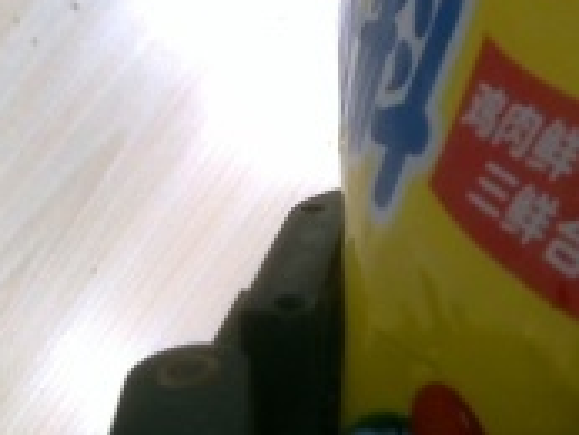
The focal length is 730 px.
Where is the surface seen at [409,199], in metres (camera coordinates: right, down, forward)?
(0.011, -0.002, 0.067)

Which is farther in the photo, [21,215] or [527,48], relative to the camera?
[21,215]

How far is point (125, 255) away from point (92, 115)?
0.084m

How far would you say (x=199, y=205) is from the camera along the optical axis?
0.336 m

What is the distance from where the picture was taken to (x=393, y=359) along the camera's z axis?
7.4cm

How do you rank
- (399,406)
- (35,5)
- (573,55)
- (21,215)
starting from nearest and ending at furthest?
(573,55)
(399,406)
(35,5)
(21,215)

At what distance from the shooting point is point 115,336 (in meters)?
0.352

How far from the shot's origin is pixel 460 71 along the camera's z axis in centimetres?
6.0

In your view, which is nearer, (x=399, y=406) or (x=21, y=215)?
(x=399, y=406)

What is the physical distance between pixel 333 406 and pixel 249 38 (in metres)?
0.239

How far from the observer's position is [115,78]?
0.256 m

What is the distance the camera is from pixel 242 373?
78 mm

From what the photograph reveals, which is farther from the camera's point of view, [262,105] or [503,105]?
[262,105]

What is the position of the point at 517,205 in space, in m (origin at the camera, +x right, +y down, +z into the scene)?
(0.019, -0.001, 0.057)

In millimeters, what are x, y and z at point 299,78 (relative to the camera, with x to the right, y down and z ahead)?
(6, -66, 351)

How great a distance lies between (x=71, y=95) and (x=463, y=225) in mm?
203

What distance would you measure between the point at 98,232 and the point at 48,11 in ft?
0.367

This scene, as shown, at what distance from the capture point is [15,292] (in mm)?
287

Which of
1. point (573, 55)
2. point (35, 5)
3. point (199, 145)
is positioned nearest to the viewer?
point (573, 55)

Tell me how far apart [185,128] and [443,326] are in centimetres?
25.2

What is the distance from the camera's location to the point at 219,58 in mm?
295

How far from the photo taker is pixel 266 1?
0.297 metres

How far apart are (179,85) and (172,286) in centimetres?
10.5
